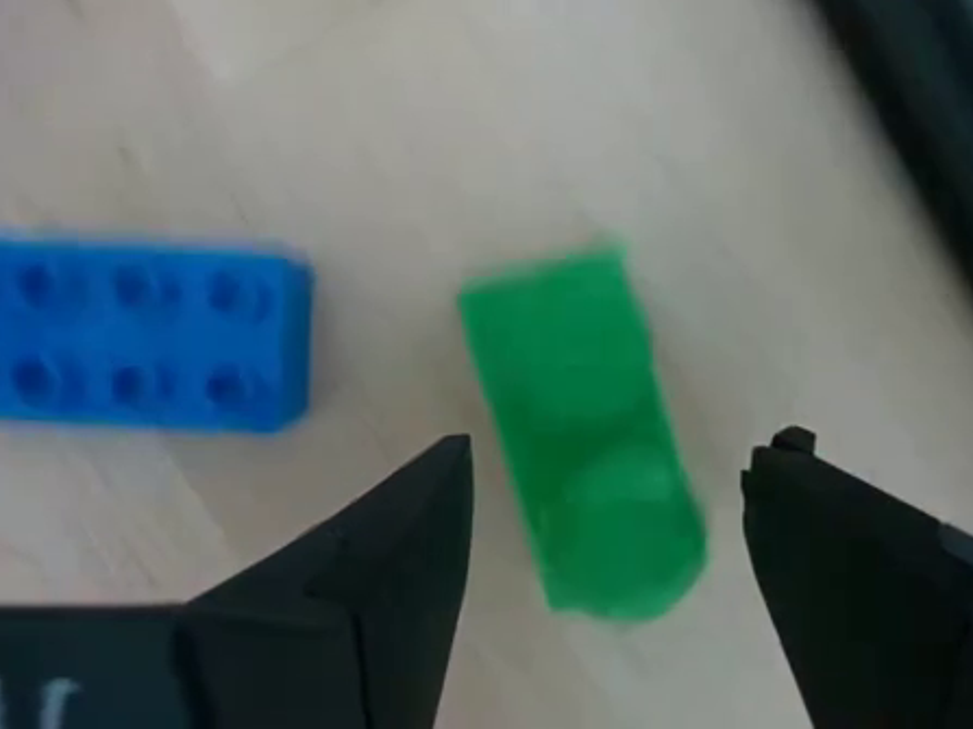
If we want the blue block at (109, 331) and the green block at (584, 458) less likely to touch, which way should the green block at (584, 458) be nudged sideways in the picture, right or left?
Right

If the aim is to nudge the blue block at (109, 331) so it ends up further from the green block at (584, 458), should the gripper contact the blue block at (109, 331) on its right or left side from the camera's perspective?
Right

